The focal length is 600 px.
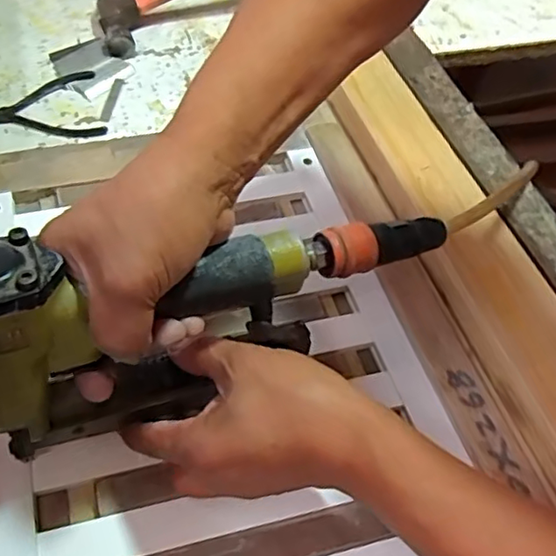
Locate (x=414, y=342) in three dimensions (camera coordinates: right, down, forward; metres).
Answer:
(0.090, 0.042, 0.421)

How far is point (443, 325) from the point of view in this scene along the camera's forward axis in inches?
16.93

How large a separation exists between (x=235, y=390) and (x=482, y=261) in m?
0.225

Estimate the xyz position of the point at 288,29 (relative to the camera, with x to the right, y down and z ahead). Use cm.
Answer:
(0.4, -11.6, 27.2)

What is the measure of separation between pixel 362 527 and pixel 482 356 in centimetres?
14.1

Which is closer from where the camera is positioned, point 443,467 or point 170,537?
point 443,467

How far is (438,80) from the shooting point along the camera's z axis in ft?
1.790

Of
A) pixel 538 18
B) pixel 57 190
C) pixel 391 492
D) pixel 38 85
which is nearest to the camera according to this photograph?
pixel 391 492

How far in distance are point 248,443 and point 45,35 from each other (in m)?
0.527

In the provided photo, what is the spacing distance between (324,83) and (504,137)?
1.297 m

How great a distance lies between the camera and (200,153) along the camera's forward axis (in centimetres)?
25.4

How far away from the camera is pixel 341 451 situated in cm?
27.3

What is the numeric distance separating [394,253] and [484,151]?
0.687 feet

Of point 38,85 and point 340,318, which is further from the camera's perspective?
point 38,85

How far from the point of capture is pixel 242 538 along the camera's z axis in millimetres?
340

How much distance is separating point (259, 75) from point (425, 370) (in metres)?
0.232

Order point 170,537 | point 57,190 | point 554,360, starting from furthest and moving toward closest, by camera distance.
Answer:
point 57,190 > point 554,360 > point 170,537

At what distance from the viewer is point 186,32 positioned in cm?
64.2

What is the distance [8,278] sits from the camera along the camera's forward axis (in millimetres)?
233

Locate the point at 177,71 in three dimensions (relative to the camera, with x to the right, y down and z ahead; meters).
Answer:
(-0.106, -0.217, 0.601)

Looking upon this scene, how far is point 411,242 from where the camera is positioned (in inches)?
13.50

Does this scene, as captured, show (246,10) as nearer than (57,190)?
Yes

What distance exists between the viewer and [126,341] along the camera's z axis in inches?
10.01
